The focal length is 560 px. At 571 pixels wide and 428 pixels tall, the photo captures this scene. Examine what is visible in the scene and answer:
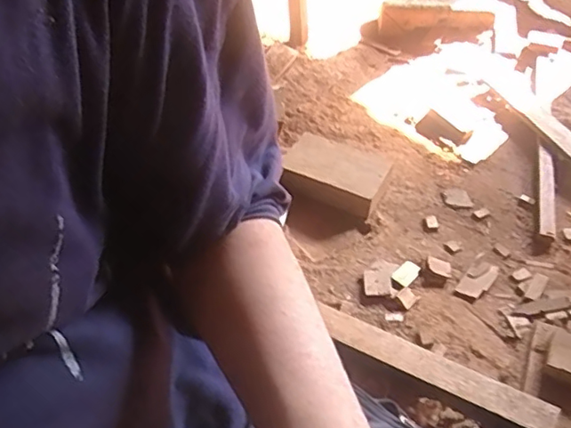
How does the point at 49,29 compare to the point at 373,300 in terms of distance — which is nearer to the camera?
the point at 49,29

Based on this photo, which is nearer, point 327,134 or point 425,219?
point 425,219

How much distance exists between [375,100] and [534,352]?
24.76 inches

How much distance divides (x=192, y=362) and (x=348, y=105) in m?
0.799

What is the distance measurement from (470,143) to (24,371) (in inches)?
36.96

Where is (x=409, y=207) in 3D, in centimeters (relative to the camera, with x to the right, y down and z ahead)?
(21.3, -1.1, 94.4)

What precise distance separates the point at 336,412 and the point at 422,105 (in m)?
0.957

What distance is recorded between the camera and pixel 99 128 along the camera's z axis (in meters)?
0.239

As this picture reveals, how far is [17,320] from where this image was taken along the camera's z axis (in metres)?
0.251

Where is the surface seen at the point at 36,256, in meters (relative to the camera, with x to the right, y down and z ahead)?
(-0.108, 0.018, 0.244)

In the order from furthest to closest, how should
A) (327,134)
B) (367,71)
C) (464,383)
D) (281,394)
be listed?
(367,71), (327,134), (464,383), (281,394)

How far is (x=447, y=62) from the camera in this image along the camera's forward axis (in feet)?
4.246

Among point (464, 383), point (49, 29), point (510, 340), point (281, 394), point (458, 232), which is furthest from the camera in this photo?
point (458, 232)

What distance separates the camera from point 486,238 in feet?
2.920

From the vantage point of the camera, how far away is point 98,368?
327 millimetres

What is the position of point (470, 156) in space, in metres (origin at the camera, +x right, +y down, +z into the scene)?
(0.348, -0.108, 1.030)

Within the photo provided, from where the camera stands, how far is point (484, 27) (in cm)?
132.9

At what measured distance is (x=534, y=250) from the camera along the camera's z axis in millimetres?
866

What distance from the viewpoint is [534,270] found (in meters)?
0.833

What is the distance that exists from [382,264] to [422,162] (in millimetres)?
270

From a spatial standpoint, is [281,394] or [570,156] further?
[570,156]

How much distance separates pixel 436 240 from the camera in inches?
35.25

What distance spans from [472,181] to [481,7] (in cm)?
61.2
